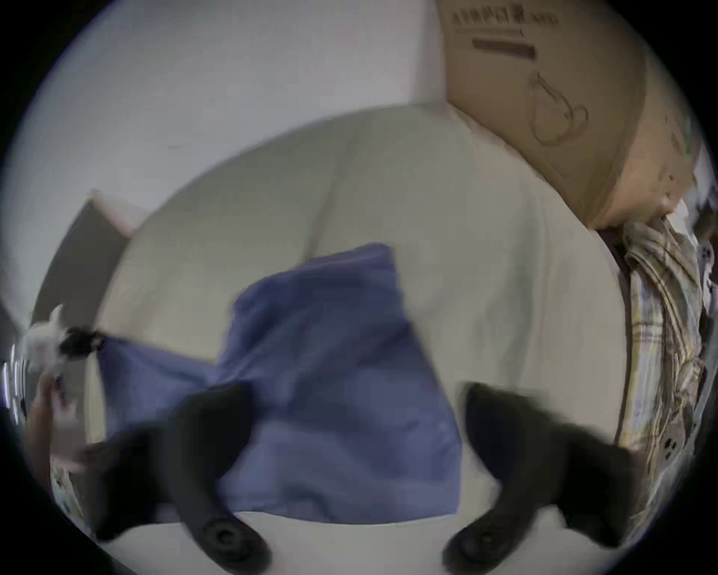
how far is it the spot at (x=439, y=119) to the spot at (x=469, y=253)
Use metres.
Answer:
about 0.347 m
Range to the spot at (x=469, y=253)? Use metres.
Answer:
about 0.171 m
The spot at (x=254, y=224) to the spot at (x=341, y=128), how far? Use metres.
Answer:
about 0.286 m
